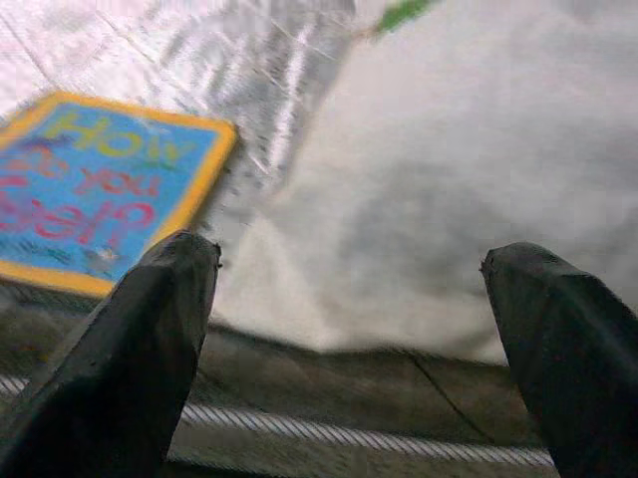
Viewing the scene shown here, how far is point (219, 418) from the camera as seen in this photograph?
0.252 m

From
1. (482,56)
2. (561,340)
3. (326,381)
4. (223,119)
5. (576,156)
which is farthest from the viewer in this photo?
(223,119)

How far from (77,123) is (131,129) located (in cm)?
4.1

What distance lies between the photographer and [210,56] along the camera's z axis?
1.476ft

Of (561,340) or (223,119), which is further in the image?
(223,119)

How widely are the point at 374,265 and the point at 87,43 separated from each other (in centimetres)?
42.3

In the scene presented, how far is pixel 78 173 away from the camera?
0.283m

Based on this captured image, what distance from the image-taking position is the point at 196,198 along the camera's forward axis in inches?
11.11

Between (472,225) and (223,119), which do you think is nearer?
(472,225)

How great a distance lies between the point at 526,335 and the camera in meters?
0.083

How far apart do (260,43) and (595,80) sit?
0.408 m

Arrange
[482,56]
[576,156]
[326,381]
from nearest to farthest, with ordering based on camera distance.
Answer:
1. [576,156]
2. [482,56]
3. [326,381]

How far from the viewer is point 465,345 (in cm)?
20.5

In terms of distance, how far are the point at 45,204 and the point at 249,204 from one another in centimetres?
12.9

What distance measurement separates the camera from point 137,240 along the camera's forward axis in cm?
25.0

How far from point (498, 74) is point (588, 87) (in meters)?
0.036

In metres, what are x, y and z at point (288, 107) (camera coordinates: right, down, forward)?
(-0.029, -0.125, 0.401)

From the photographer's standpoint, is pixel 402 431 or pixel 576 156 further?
pixel 402 431

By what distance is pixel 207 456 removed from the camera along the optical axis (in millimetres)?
330

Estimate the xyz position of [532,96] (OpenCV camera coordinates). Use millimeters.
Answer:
(93, -60, 176)

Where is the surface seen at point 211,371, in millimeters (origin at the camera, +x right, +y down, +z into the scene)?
(-61, 78, 232)

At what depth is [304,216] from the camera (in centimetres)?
22.3

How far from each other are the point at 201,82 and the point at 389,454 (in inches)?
14.36
